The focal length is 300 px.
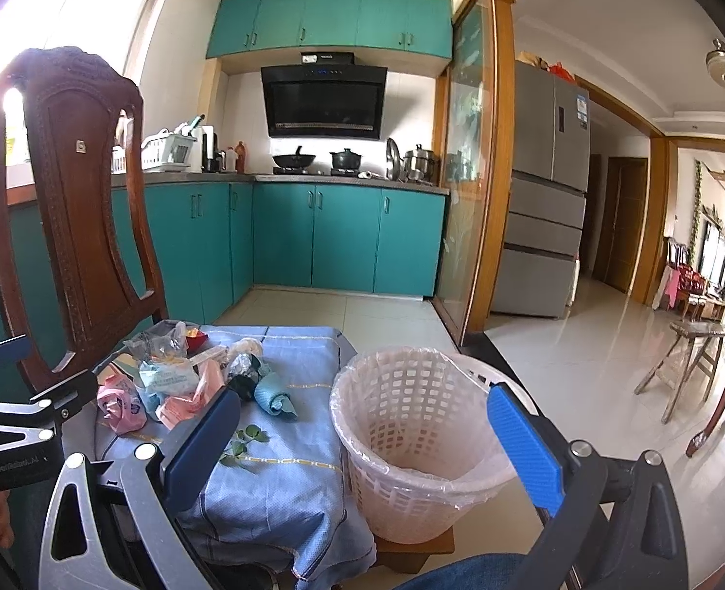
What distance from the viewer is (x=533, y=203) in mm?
1702

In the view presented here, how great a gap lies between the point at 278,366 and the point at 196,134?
4.139 ft

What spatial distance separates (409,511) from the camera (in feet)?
0.967

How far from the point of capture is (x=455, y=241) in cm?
172.6

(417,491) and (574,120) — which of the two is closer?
(417,491)

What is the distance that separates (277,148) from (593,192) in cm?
462.4

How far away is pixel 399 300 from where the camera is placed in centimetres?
210.3

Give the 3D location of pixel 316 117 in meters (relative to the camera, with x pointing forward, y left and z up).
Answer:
(2.007, 0.359, 1.378)

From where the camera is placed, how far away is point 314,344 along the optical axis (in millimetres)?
577

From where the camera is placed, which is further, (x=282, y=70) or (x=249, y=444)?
(x=282, y=70)

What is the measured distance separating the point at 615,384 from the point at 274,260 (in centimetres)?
232.2

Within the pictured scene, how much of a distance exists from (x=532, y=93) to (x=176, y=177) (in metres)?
2.122

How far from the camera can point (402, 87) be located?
6.797 feet

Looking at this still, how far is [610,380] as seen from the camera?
123.5 centimetres

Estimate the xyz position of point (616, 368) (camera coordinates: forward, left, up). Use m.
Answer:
(1.346, -1.614, -0.457)

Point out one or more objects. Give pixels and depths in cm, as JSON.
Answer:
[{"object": "low wooden stand", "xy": [415, 551], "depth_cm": 35.3}]

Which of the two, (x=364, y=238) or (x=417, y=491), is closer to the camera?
(x=417, y=491)

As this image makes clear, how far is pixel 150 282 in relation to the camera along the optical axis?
53.8 cm
